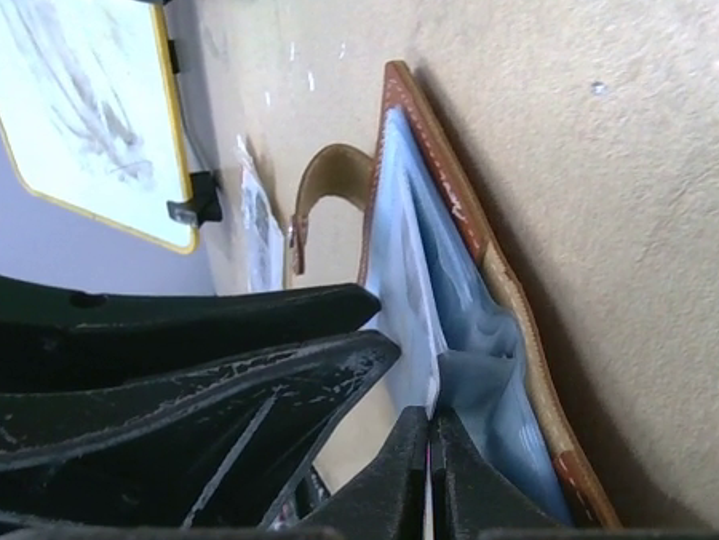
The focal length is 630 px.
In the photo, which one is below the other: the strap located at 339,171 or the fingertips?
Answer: The fingertips.
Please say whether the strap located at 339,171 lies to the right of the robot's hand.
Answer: No.
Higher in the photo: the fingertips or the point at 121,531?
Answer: The fingertips.
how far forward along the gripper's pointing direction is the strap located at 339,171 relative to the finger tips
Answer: About 7.4 cm.
